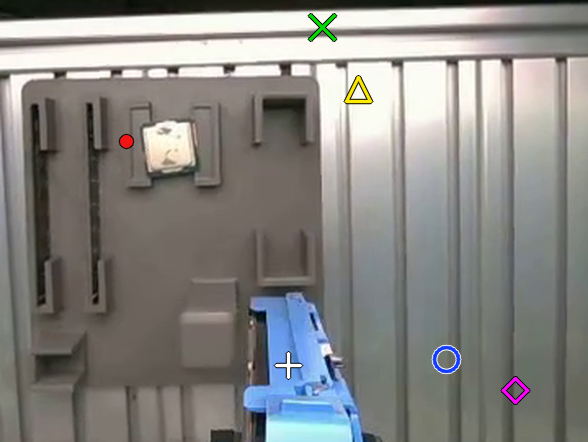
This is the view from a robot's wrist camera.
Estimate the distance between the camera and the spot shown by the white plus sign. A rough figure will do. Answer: ~7 inches
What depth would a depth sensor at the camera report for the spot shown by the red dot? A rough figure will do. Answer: ~17 inches
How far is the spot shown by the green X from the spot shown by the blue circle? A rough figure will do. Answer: ~10 inches
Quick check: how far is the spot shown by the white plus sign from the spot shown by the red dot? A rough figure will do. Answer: ~12 inches
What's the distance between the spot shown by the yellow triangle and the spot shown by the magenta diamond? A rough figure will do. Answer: ~10 inches
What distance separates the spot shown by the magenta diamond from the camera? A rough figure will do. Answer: ~20 inches
